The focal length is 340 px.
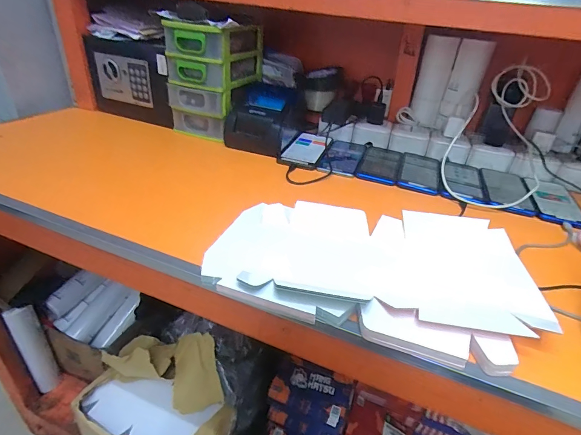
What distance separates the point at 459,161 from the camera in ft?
2.406

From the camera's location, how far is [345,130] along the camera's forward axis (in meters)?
0.792

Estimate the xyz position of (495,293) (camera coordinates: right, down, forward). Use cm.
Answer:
(22.7, 8.4, 38.1)

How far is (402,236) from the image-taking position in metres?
0.443

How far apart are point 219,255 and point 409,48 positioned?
2.126 feet

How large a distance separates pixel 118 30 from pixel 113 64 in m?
0.080

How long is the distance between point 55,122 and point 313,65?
25.17 inches

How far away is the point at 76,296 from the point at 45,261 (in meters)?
0.162

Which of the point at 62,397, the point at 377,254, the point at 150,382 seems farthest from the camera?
the point at 62,397

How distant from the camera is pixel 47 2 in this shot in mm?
805

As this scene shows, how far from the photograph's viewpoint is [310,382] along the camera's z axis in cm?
81.4

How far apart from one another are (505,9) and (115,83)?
79.9 centimetres

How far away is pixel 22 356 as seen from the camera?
90.6 centimetres

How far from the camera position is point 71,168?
874 mm

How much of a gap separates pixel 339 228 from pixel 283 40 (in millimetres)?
614

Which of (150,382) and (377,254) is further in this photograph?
(150,382)

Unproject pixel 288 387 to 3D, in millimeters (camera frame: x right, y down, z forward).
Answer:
(-5, 400, 807)

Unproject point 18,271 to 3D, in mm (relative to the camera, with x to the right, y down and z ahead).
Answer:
(-648, 129, 819)

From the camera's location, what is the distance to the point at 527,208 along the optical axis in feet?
1.893

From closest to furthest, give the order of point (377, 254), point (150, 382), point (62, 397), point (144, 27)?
point (377, 254), point (144, 27), point (150, 382), point (62, 397)

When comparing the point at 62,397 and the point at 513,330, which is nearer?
the point at 513,330

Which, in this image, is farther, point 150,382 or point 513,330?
point 150,382

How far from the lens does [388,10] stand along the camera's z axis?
516 millimetres
